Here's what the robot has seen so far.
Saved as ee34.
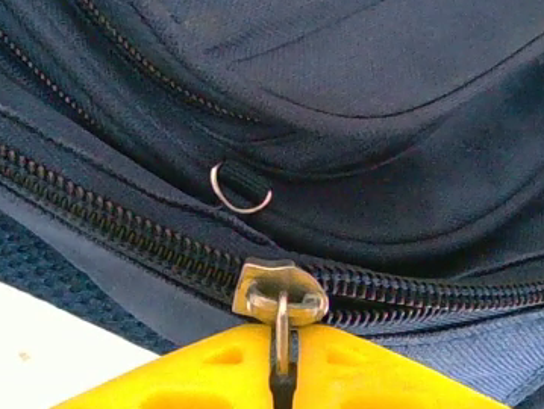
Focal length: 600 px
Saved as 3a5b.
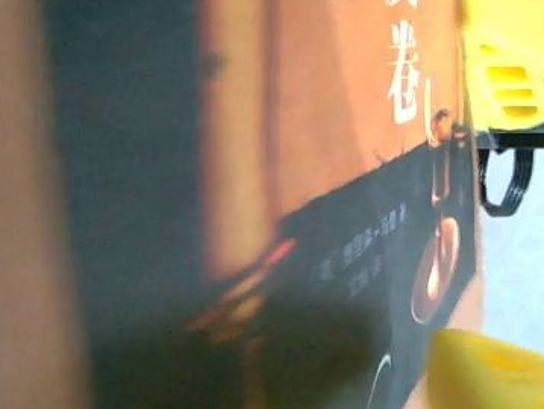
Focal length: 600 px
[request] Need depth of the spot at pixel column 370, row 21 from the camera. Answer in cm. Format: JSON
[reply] {"result_cm": 9.3}
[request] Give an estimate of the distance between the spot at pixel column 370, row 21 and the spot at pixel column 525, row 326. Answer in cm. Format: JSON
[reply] {"result_cm": 67.0}
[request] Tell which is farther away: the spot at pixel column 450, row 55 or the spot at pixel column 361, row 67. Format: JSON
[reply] {"result": "spot at pixel column 450, row 55"}
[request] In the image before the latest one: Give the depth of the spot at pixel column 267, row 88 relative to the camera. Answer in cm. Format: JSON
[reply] {"result_cm": 11.9}
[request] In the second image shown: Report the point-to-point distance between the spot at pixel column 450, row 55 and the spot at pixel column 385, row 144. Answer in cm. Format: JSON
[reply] {"result_cm": 4.0}
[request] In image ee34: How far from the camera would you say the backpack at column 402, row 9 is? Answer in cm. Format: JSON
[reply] {"result_cm": 14.6}
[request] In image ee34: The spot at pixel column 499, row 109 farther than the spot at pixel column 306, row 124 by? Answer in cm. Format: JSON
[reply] {"result_cm": 4.4}
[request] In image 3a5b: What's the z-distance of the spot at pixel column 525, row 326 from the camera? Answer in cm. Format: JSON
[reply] {"result_cm": 68.1}
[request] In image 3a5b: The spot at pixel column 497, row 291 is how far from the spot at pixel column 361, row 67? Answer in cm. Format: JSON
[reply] {"result_cm": 65.8}
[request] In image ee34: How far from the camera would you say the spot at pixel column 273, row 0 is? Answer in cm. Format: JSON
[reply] {"result_cm": 12.7}
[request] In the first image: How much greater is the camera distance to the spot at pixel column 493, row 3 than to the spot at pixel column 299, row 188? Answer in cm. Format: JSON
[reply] {"result_cm": 3.5}
